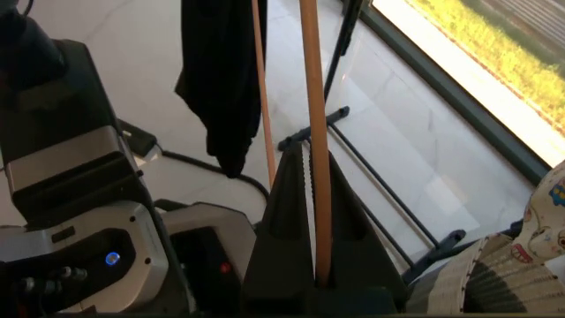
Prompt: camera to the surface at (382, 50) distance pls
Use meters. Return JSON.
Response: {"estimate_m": 1.291}

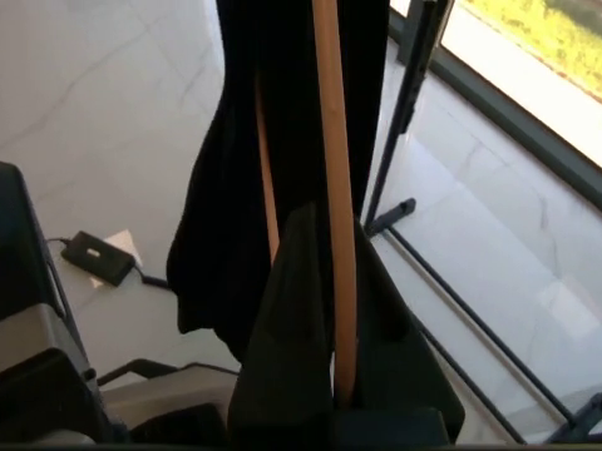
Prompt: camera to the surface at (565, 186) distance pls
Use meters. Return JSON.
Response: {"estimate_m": 1.094}

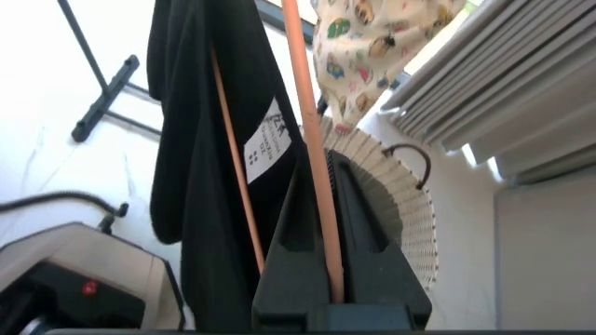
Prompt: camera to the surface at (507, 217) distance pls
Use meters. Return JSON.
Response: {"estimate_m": 2.169}

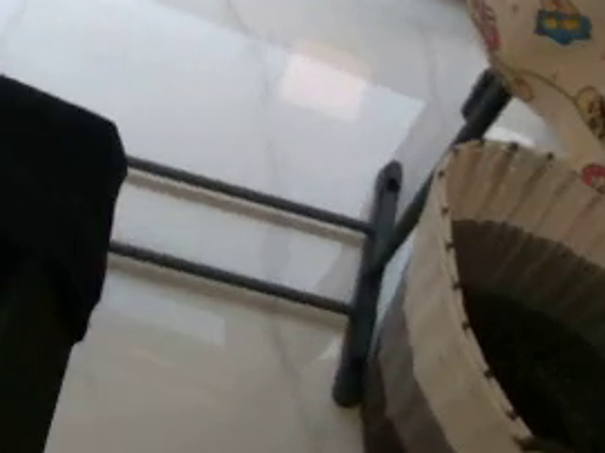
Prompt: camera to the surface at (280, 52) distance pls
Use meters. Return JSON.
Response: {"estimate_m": 1.003}

